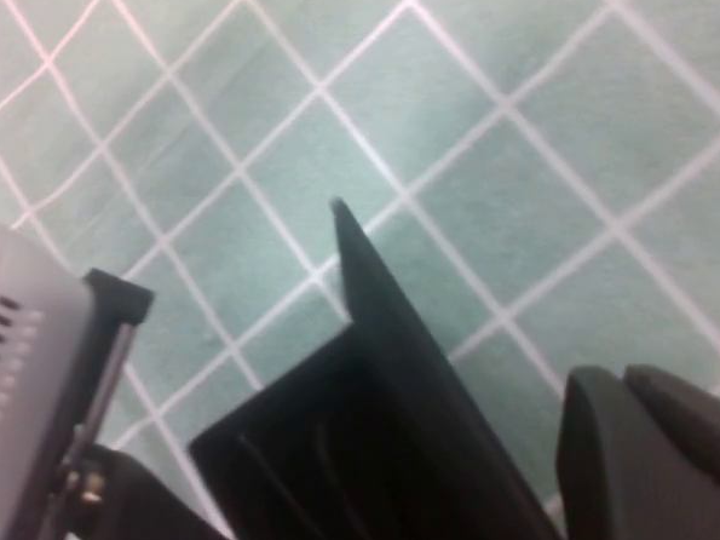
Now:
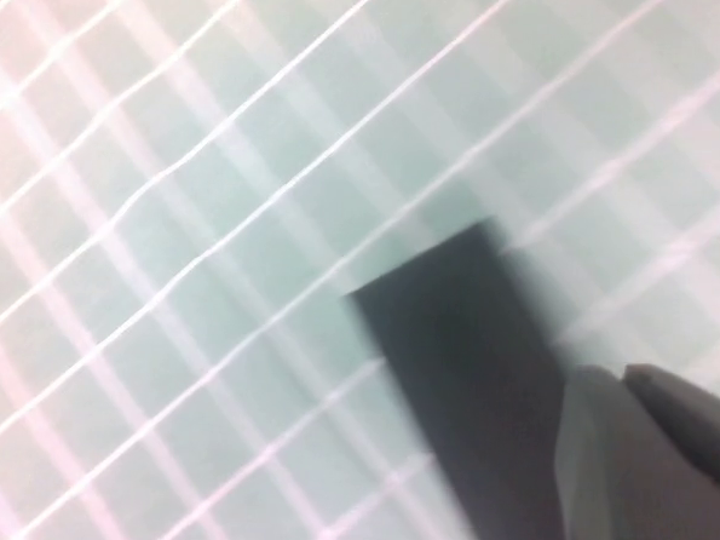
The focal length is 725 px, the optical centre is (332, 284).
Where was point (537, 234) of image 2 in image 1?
[533, 308]
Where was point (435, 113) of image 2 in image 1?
[388, 105]
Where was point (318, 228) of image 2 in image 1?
[224, 277]
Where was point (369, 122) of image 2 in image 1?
[296, 121]
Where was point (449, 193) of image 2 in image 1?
[402, 233]
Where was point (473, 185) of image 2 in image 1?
[438, 223]
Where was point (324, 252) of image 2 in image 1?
[230, 313]
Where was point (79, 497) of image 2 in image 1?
out of view
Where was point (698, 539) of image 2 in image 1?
on the gripper
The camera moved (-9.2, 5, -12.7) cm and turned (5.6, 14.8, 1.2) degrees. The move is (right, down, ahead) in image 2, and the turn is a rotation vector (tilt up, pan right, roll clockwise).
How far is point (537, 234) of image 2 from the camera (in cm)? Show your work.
In image 1: (533, 308)
Lens distortion: small
Without the rotation = (533, 308) rotated by (-5.6, -14.8, -1.2) degrees = (343, 375)
Disparity in x = 343 - 537 = -194 px
Pixels from centre = 343 - 332 = 11 px
Depth = (focal length · move right - pixels from centre · move ahead) / disparity = (725 · (-9.2) - 11 · (-12.7)) / (-194) = (-6670 - (-139.7)) / (-194) = -6530.3 / (-194) = 33.7 cm
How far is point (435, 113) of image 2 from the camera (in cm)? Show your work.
In image 1: (388, 105)
Lens distortion: small
Without the rotation = (388, 105) rotated by (-5.6, -14.8, -1.2) degrees = (197, 178)
Disparity in x = 197 - 435 = -238 px
Pixels from centre = 197 - 332 = -135 px
Depth = (focal length · move right - pixels from centre · move ahead) / disparity = (725 · (-9.2) - (-135) · (-12.7)) / (-238) = (-6670 - 1714.5) / (-238) = -8384.5 / (-238) = 35.2 cm
